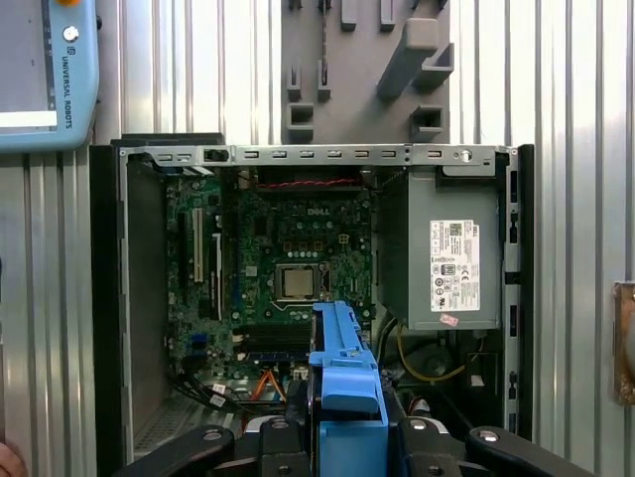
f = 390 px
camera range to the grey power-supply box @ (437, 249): 0.333 m
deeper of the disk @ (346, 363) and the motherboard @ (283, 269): the motherboard
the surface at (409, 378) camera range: 0.477 m
